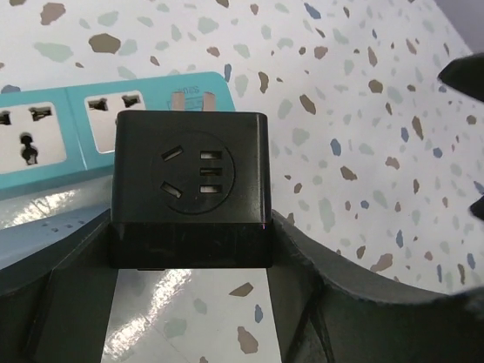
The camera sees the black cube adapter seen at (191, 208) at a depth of 121 mm.
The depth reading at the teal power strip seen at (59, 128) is 179 mm.
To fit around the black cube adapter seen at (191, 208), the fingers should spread 58 mm.
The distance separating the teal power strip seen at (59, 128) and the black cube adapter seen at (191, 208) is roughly 99 mm.
